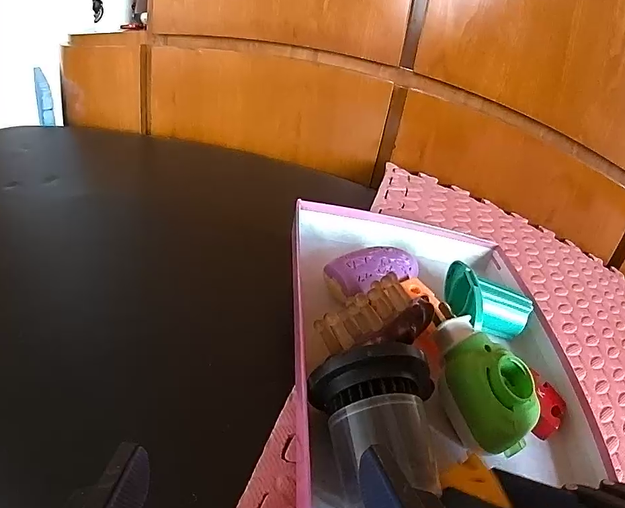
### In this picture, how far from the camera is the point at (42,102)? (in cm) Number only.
68.4

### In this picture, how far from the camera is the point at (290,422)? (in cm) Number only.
19.3

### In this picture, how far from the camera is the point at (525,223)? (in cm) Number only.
50.7

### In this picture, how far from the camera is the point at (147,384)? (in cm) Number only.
21.7

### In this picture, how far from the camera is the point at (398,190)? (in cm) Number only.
46.9

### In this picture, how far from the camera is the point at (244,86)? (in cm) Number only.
55.6

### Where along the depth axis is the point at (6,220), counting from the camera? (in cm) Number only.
35.5

